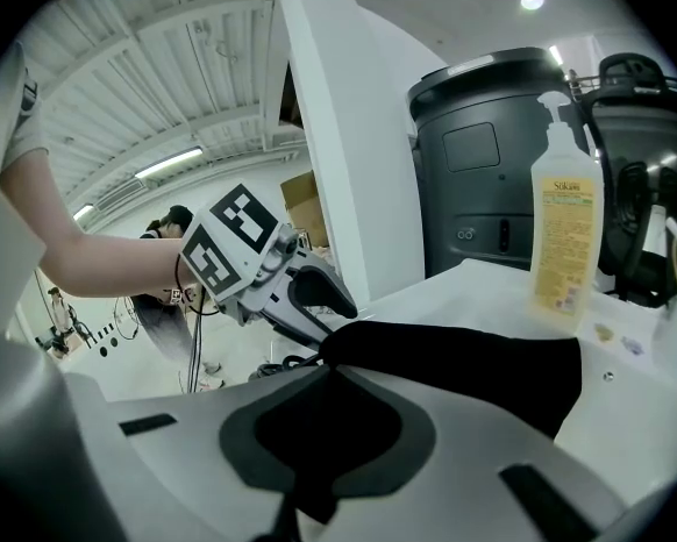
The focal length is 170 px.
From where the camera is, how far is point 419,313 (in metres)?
0.273

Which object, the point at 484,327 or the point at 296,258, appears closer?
the point at 296,258

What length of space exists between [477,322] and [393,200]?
0.395 metres

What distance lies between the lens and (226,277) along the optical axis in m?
0.124

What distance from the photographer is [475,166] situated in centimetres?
38.5

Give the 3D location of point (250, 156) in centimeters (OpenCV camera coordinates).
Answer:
(-175.3, -234.3, 299.8)

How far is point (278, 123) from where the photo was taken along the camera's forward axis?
88.84 inches

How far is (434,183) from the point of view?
52.2 centimetres

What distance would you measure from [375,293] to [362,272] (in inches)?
3.09

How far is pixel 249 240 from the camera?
13.1cm

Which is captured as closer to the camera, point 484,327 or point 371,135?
point 484,327

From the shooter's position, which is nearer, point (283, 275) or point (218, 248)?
point (218, 248)

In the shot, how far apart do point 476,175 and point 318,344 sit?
0.580m

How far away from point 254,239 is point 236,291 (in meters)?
0.045

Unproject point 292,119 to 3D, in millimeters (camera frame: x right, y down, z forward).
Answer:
(-699, -2397, 2241)

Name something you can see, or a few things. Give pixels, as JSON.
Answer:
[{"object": "black cloth bag", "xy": [458, 356]}]

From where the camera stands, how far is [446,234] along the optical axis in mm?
537

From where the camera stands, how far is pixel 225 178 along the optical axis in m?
3.009
